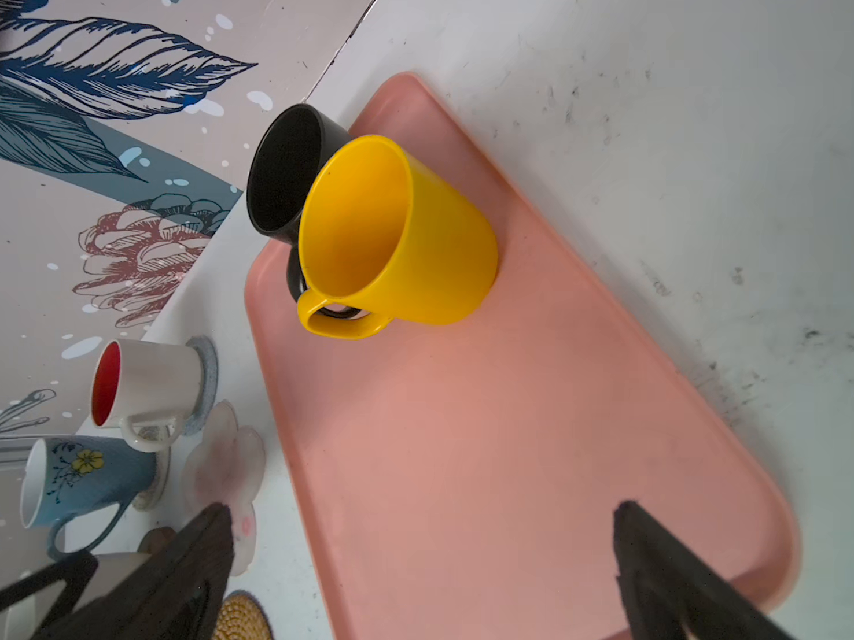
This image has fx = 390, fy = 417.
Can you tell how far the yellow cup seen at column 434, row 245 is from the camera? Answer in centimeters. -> Maybe 18.9 cm.
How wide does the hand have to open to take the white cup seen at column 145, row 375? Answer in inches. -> I'd estimate 4.3 in.
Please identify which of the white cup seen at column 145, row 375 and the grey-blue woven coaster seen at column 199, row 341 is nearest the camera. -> That's the white cup.
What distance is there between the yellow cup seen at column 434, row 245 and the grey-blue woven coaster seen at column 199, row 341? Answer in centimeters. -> Straight line: 39.7 cm.
